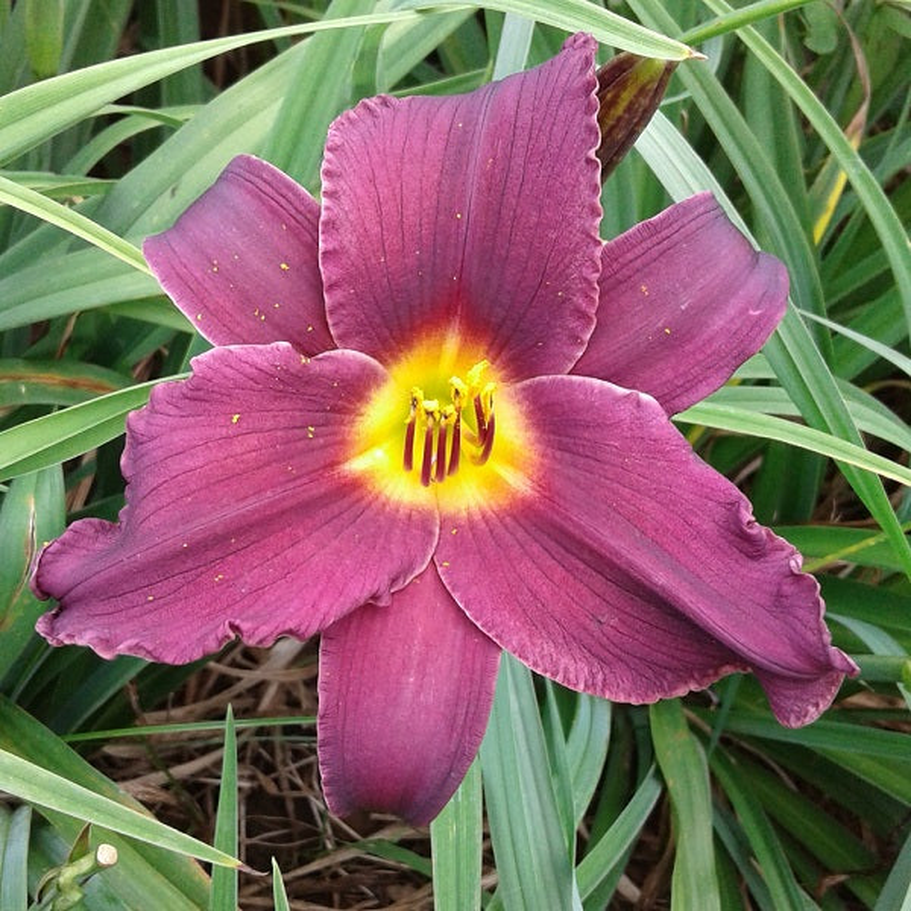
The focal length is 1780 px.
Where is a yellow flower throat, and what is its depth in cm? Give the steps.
Location: (441, 430)
Edge pixels: (356, 430), (526, 430)
Size in pixels = 526 − 356 = 170 px
Actual size ≈ 3.0 cm
Depth = focal length × actual size / size in pixels = 1780 × 3.0 / 170 = 31.4 cm
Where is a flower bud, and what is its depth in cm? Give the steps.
Location: (627, 102)
Edge pixels: (602, 181), (644, 58)
Size in pixels = √((644 − 602)² + (181 − 58)²) = 130 px
Actual size ≈ 2.3 cm
Depth = focal length × actual size / size in pixels = 1780 × 2.3 / 130 = 31.5 cm
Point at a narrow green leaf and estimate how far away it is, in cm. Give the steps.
Location: (687, 808)
Edge pixels: (670, 700), (702, 910)
Size in pixels = √((702 − 670)² + (910 − 700)²) = 212 px
Actual size ≈ 4.4 cm
Depth = focal length × actual size / size in pixels = 1780 × 4.4 / 212 = 36.9 cm
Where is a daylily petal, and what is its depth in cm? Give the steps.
Location: (636, 562)
Edge pixels: (515, 483), (837, 687)
Size in pixels = √((837 − 515)² + (687 − 483)²) = 381 px
Actual size ≈ 6.4 cm
Depth = focal length × actual size / size in pixels = 1780 × 6.4 / 381 = 29.9 cm
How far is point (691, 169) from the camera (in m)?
0.35
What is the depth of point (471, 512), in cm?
31.4
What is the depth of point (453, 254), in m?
0.30
